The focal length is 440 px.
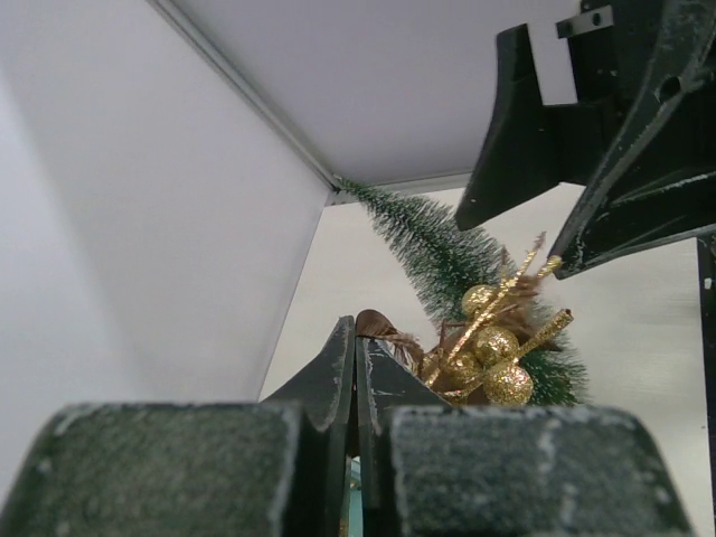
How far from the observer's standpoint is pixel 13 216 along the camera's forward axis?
562mm

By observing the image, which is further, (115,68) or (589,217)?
(115,68)

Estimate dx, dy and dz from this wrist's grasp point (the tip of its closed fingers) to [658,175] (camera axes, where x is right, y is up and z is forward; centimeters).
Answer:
(12.9, 5.9, 3.6)

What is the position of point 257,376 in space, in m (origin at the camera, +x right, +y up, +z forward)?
(-0.212, -0.213, 0.890)

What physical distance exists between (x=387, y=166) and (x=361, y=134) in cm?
10.1

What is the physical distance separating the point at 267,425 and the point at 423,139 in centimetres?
89.8

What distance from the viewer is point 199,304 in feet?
2.570

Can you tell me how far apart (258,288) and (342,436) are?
0.868 metres

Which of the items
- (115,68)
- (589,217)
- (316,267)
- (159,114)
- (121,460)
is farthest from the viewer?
(316,267)

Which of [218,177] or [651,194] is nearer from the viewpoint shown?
[651,194]

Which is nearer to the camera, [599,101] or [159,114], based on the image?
[599,101]

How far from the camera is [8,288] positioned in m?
0.557

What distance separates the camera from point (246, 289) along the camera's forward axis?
0.869 m

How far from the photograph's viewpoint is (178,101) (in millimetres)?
753

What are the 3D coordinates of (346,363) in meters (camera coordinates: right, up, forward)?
(-0.004, -0.021, 0.101)

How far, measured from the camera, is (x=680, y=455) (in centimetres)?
48.6

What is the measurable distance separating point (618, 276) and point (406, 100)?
18.32 inches

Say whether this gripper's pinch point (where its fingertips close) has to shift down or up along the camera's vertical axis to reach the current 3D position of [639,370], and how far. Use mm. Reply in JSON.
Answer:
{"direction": "down", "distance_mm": 107}

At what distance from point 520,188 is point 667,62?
119mm

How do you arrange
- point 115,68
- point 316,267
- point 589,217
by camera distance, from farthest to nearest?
point 316,267, point 115,68, point 589,217

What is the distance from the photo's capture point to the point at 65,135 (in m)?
0.611

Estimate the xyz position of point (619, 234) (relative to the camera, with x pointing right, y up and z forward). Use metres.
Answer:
(0.113, 0.016, 0.191)

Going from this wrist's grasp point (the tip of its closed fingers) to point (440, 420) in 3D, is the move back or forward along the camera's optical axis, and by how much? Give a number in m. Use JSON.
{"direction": "back", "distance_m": 0.116}

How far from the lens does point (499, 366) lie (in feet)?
0.469

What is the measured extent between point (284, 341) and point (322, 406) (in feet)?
2.779

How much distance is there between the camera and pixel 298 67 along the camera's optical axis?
80.3 centimetres

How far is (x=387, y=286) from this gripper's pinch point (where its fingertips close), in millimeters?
677
